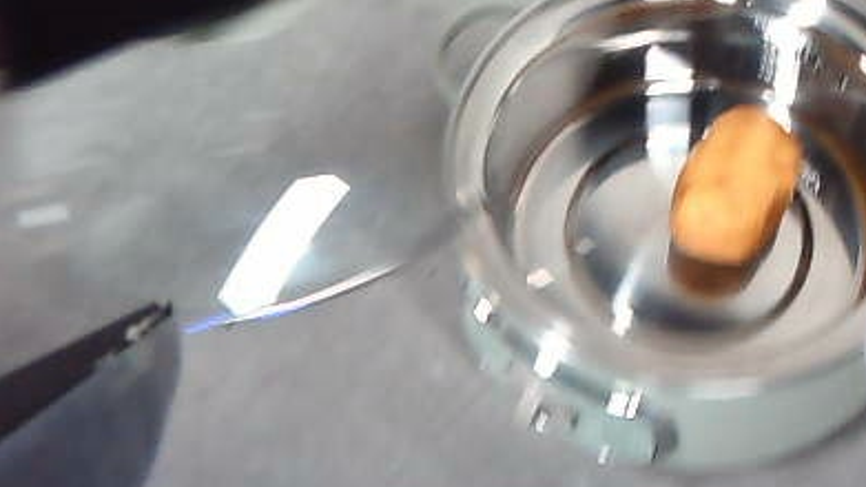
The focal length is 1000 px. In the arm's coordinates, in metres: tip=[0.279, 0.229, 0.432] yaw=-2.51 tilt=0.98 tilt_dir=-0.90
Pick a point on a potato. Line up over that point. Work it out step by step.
Potato: pixel (732, 189)
Going straight down, the gripper lands: below the picture
Error right in the picture ≈ 0.078 m
Error up in the picture ≈ 0.205 m
Picture right, in the arm's axes = (cos(yaw), sin(yaw)) = (cos(-2.51), sin(-2.51)) = (-0.807, -0.590)
Picture up, in the arm's axes = (-sin(yaw), cos(yaw)) = (0.590, -0.807)
Move = error right × picture right + error up × picture up = 0.078 × (-0.807, -0.590) + 0.205 × (0.590, -0.807) = (0.058, -0.211) m
Target = tip + move = (0.279, 0.229) + (0.058, -0.211) = (0.337, 0.018) m
Length of the move = √(0.058² + (-0.211)²) = 0.219 m
Lined up to begin with (within 0.02 m)? 0.219 ≥ 0.02, so no
